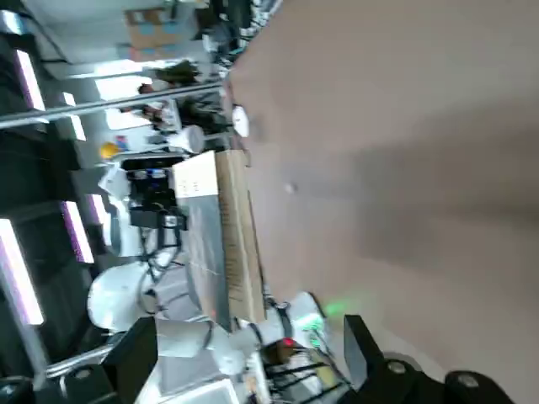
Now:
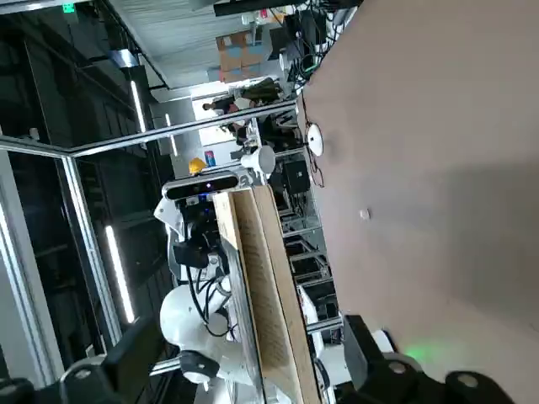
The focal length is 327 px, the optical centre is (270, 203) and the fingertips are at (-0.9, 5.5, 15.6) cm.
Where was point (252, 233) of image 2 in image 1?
[224, 187]
